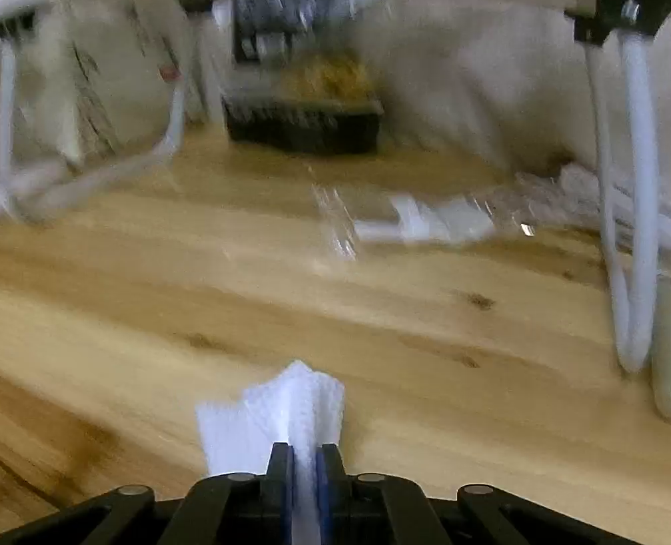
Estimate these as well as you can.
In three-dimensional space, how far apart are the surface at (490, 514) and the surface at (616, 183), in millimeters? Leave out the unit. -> 468
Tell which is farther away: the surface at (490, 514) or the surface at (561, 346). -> surface at (561, 346)
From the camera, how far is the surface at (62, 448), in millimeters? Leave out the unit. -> 177
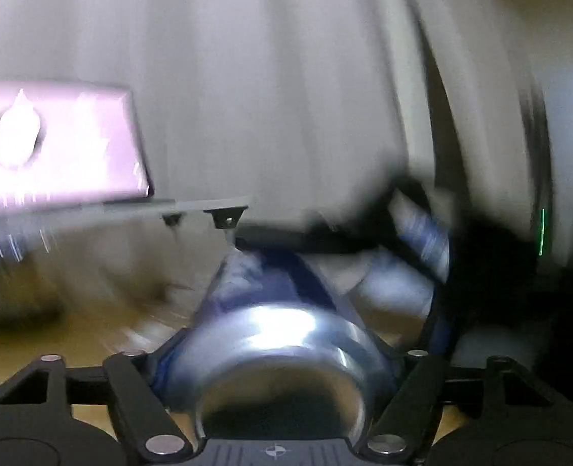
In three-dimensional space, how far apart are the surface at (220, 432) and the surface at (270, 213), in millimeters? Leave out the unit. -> 790
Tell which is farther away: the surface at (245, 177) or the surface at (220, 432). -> surface at (245, 177)
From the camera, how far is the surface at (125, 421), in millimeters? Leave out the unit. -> 65
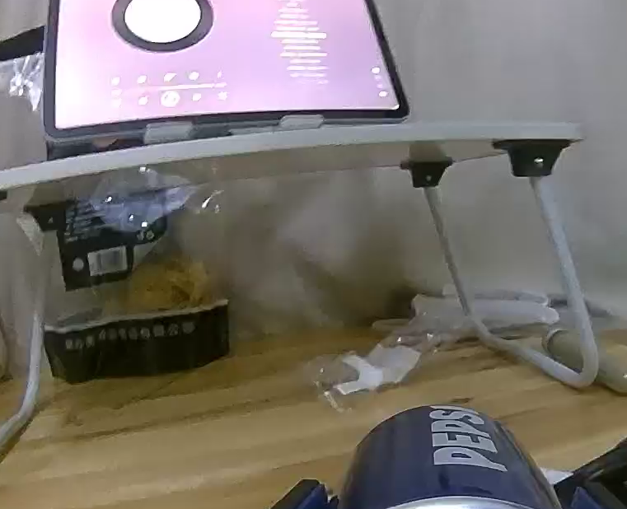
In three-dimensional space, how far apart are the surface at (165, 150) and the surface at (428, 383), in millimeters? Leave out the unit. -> 306
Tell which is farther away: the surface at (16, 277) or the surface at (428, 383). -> surface at (16, 277)
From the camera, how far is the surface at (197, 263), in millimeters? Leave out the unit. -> 728
